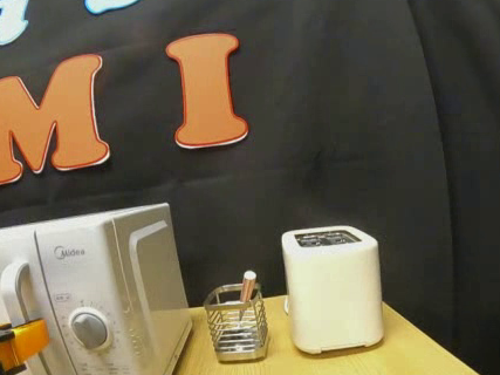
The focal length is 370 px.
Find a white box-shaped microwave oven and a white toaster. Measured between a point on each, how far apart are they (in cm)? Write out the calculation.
White box-shaped microwave oven: at (79, 271), depth ≈ 31.0 cm
White toaster: at (334, 285), depth ≈ 42.2 cm
Offset across the image ≈ 25.1 cm
Depth offset = 42.2 − 31.0 = 11.2 cm
Distance = √(offset across the image² + depth offset²) = √(25.1² + 11.2²) = 27.5 cm
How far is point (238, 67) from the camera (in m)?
0.752
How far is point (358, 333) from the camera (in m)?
0.429
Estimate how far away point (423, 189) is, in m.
0.794
